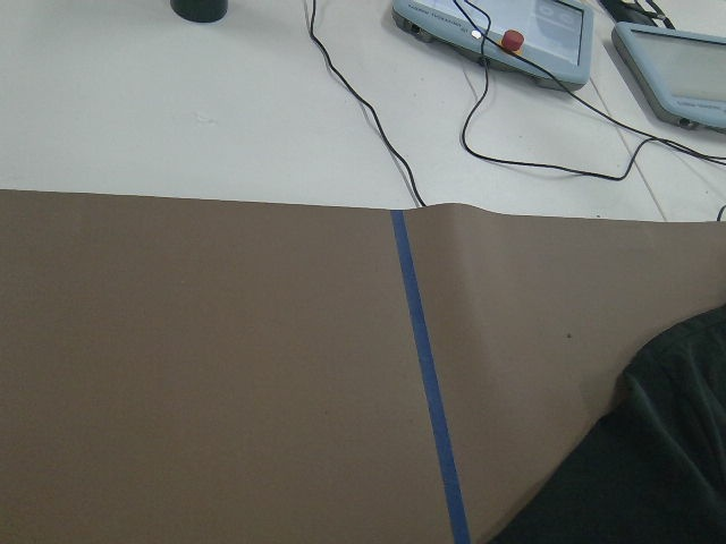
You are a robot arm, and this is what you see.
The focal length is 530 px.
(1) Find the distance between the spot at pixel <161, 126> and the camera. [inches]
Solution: 22.2
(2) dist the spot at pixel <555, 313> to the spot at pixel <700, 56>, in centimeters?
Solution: 73.3
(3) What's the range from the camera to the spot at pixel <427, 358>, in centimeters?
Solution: 36.2
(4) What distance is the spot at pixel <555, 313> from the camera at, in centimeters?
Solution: 41.0
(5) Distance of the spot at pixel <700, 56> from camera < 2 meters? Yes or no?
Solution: Yes
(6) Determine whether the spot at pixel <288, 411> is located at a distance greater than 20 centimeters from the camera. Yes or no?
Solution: Yes
